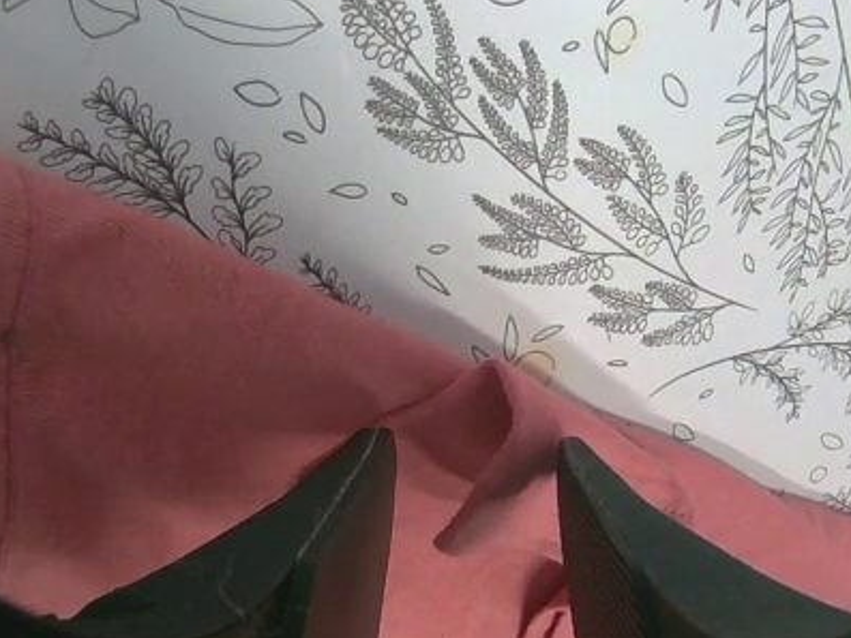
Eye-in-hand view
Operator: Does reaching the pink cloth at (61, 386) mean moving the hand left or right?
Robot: left
